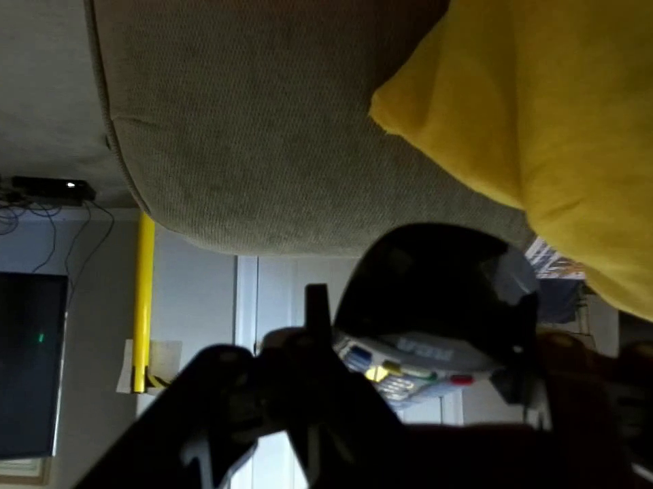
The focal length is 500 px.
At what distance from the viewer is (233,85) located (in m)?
0.350

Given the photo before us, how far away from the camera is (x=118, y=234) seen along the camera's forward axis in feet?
9.137

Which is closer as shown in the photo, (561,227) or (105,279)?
(561,227)

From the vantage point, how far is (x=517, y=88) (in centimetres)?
23.4

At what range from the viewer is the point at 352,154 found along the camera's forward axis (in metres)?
0.358

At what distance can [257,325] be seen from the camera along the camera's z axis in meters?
2.275

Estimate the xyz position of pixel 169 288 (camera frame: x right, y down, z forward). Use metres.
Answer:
(-0.730, 0.204, 2.299)

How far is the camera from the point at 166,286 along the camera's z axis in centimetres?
230.0

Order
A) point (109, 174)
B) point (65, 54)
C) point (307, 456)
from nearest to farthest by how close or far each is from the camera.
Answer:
point (307, 456) → point (65, 54) → point (109, 174)

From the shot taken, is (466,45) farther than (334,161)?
No

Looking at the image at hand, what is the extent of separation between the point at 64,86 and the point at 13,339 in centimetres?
135.9

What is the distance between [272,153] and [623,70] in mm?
233

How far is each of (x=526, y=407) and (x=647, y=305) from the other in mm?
165

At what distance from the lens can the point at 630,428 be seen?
0.118 meters

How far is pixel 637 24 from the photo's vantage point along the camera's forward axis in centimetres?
17.8

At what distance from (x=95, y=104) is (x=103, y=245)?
1.205m

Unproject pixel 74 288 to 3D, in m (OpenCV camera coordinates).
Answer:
(-1.375, 0.239, 2.684)
